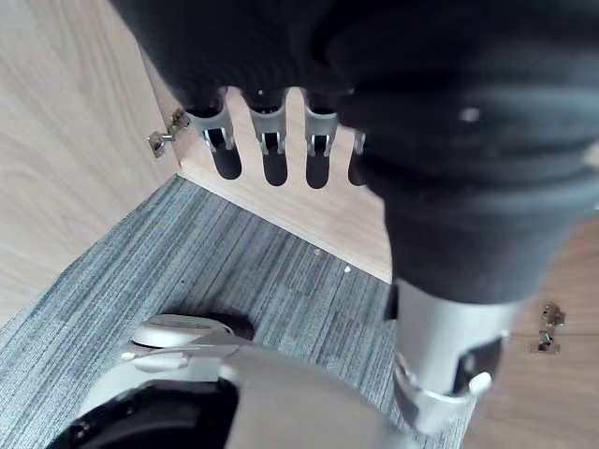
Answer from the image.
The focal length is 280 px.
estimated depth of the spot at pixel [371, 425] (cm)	11.3
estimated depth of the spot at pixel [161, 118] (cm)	46.4
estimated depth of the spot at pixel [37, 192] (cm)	35.6
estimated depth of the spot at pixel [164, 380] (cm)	13.7
